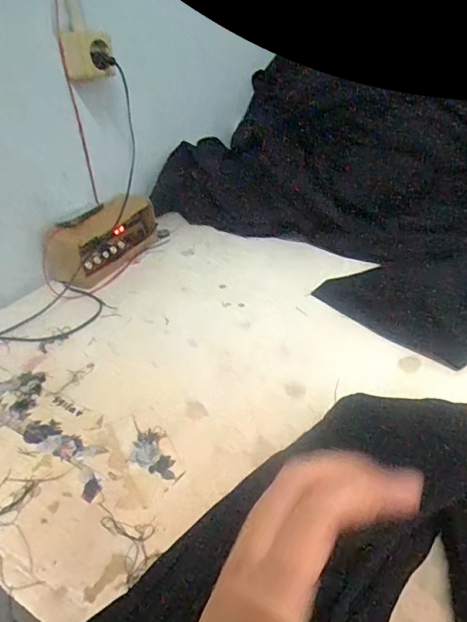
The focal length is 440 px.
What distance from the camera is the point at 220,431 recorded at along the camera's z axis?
1.413 feet

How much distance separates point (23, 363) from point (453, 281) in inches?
21.67

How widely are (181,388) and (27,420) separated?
16.4 cm

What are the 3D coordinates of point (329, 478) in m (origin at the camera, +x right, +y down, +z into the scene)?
(0.037, 0.065, 0.171)

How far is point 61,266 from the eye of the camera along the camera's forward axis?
63.8 centimetres

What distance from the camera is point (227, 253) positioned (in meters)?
0.726

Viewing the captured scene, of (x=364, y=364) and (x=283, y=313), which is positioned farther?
(x=283, y=313)

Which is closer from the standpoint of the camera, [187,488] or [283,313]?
[187,488]

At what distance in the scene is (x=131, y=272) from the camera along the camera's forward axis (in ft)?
2.284

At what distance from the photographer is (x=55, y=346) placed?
1.842 feet

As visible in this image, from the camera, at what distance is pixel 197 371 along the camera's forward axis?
506mm

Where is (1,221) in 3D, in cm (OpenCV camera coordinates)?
(-30.3, -11.7, 57.6)

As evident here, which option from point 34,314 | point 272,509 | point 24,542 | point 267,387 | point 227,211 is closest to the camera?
point 272,509

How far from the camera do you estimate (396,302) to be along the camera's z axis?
0.568 meters

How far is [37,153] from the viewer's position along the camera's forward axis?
23.87 inches

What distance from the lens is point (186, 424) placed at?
1.453 feet

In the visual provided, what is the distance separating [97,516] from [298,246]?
51.0 centimetres

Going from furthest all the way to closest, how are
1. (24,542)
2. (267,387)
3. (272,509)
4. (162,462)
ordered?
(267,387) > (162,462) > (24,542) > (272,509)

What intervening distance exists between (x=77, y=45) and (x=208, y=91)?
0.380 m

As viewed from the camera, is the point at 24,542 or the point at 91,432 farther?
the point at 91,432

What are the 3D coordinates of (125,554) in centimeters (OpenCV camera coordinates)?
(-8.4, 18.9, 34.2)

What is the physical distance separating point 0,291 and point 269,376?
0.435m

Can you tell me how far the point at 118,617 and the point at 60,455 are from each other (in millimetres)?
171
